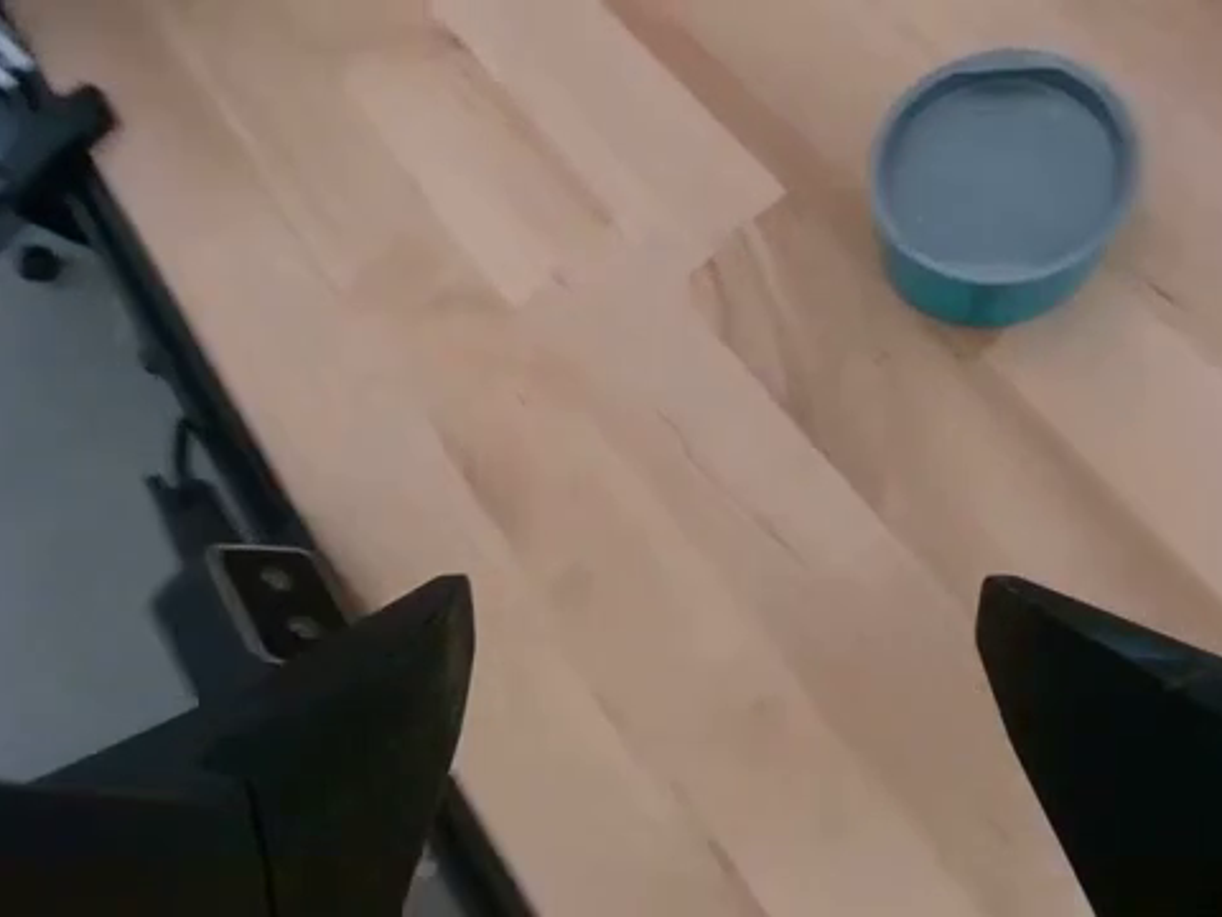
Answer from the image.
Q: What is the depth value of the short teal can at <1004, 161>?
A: 0.214 m
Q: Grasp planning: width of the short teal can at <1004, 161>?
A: 0.062 m
